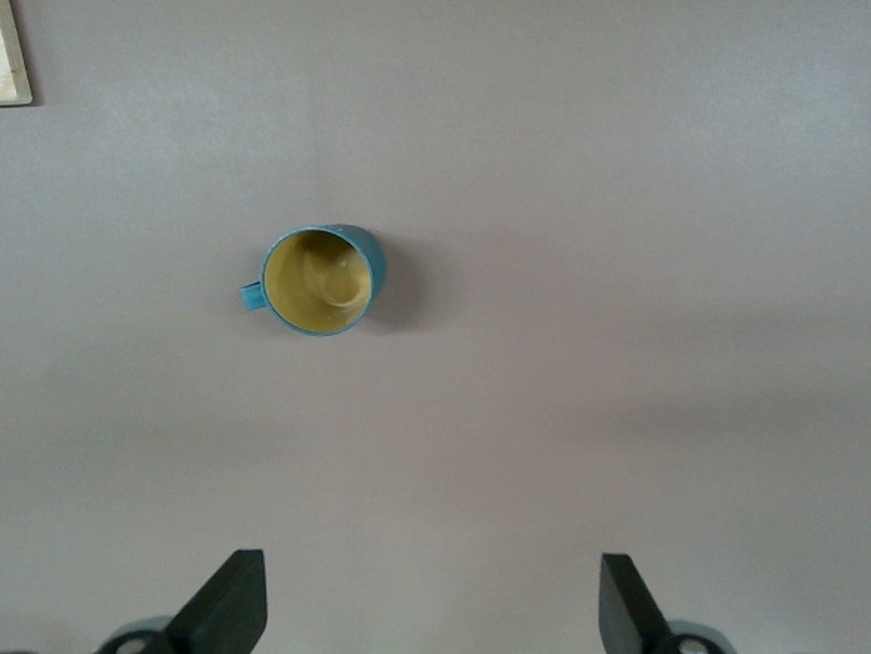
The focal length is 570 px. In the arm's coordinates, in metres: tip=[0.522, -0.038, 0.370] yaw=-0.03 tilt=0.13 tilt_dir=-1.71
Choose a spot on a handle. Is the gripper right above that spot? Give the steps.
Handle: at (255, 299)
Going straight down, the gripper lands at: (467, 321)
Gap right in the picture: about -0.166 m
Gap up in the picture: about 0.033 m
Picture right, in the arm's axes = (cos(yaw), sin(yaw)) = (cos(-0.03), sin(-0.03)) = (1.000, -0.030)
Picture up, in the arm's axes = (-sin(yaw), cos(yaw)) = (0.030, 1.000)
Move = gap right * picture right + gap up * picture up = -0.166 * (1.000, -0.030) + 0.033 * (0.030, 1.000) = (-0.165, 0.038) m
Target = tip + move = (0.522, -0.038) + (-0.165, 0.038) = (0.357, 0.000) m
Distance to move = sqrt((-0.165)^2 + 0.038^2) = 0.169 m
Lined up (within 0.02 m)? 0.169 >= 0.02, so no
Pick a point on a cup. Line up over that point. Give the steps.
Cup: at (323, 272)
Going straight down, the gripper lands at: (467, 321)
Gap right in the picture: about -0.127 m
Gap up in the picture: about 0.046 m
Picture right, in the arm's axes = (cos(yaw), sin(yaw)) = (cos(-0.03), sin(-0.03)) = (1.000, -0.030)
Picture up, in the arm's axes = (-sin(yaw), cos(yaw)) = (0.030, 1.000)
Move = gap right * picture right + gap up * picture up = -0.127 * (1.000, -0.030) + 0.046 * (0.030, 1.000) = (-0.126, 0.050) m
Target = tip + move = (0.522, -0.038) + (-0.126, 0.050) = (0.396, 0.012) m
Distance to move = sqrt((-0.126)^2 + 0.050^2) = 0.136 m
Lined up already (within 0.02 m)? 0.136 >= 0.02, so no
